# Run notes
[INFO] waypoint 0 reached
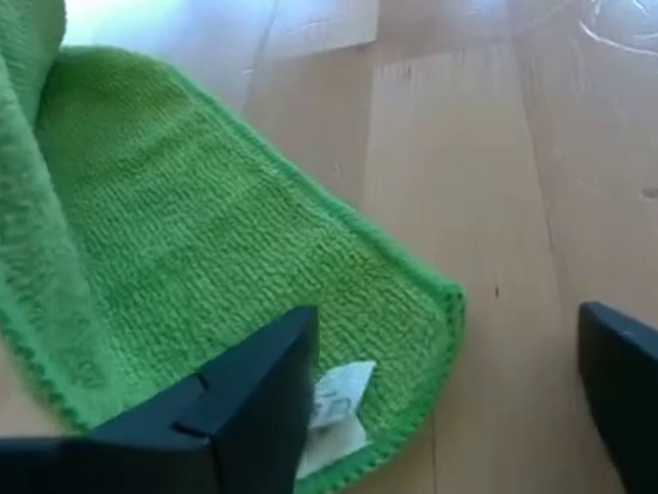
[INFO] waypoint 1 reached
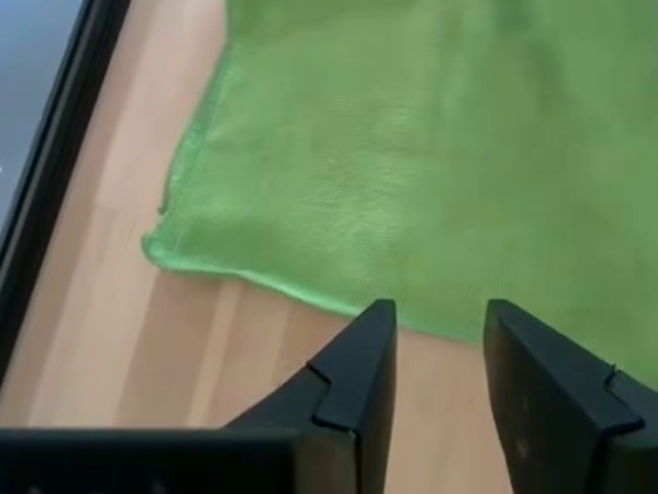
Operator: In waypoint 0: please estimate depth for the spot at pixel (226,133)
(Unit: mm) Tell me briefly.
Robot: Depth: 167 millimeters.
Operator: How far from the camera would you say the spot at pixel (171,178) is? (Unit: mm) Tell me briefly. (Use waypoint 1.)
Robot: 344 millimeters, roughly.
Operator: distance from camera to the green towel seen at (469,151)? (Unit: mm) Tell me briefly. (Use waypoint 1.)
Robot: Somewhere near 258 millimeters.
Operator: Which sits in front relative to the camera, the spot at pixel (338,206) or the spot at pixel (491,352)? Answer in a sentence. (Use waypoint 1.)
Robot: I'd say the spot at pixel (491,352).
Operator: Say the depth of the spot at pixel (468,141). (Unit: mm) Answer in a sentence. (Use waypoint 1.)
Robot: Its depth is about 259 millimeters.
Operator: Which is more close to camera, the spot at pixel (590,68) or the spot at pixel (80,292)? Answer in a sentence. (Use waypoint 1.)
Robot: That's the spot at pixel (590,68).
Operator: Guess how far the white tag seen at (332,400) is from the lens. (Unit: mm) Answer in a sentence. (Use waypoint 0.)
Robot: It's 108 millimeters away.
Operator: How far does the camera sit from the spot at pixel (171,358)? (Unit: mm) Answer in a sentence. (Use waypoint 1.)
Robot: I'd say 310 millimeters.
